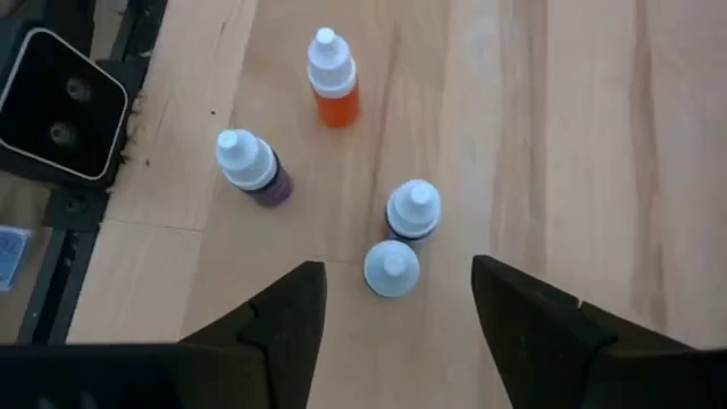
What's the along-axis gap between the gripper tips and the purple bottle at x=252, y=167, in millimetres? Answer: About 21 mm.
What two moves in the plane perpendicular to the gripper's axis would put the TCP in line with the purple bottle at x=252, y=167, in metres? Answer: It's 0.047 m left and 0.026 m up.
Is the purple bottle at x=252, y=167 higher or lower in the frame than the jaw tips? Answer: The purple bottle at x=252, y=167 is higher in the frame.
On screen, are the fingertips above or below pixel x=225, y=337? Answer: In the picture, the fingertips are above pixel x=225, y=337.
